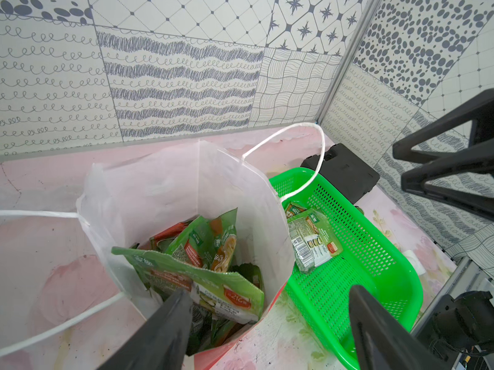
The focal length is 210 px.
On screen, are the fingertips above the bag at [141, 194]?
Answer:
No
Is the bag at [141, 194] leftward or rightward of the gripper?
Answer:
Left
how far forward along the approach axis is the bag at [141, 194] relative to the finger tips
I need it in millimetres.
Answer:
182 mm
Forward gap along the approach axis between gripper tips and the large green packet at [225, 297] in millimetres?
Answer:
59 mm
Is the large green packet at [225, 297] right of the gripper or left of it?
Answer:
Left
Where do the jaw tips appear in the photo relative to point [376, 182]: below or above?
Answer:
Below
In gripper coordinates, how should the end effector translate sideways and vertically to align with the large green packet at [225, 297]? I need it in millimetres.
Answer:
39 mm left and 82 mm down
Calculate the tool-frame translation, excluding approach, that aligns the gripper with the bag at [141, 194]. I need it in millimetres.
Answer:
175 mm left and 56 mm down
